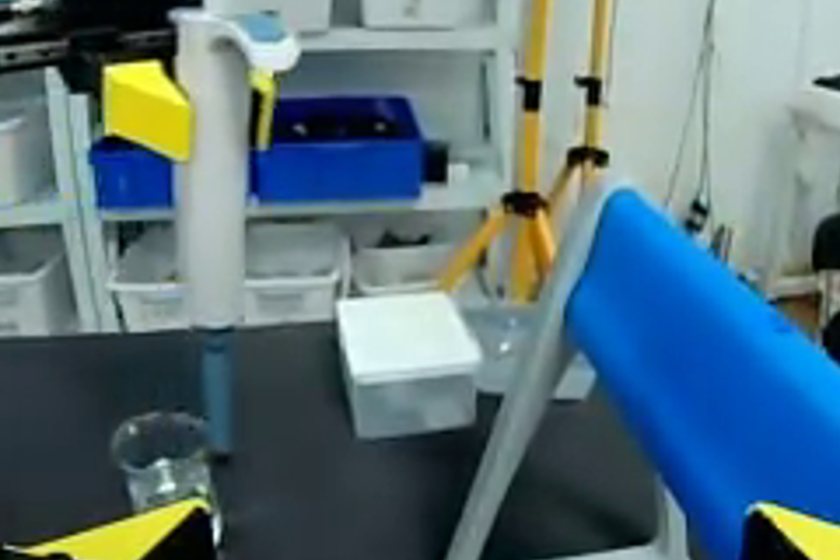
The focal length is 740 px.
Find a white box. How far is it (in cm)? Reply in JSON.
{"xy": [411, 348], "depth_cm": 59.3}
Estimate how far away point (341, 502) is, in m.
0.508
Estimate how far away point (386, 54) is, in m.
2.297
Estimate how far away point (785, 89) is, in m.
2.652
